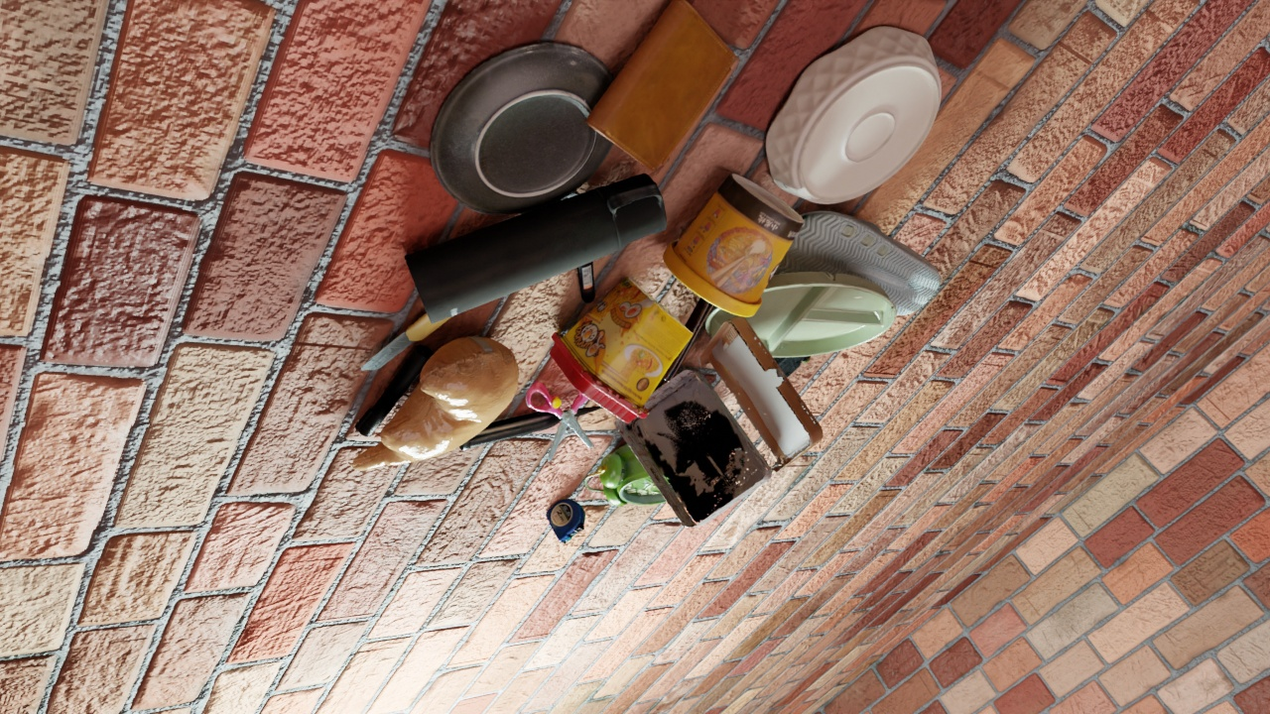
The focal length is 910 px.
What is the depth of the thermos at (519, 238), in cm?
85.0
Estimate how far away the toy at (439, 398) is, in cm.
98.4
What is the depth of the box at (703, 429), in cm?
114.3
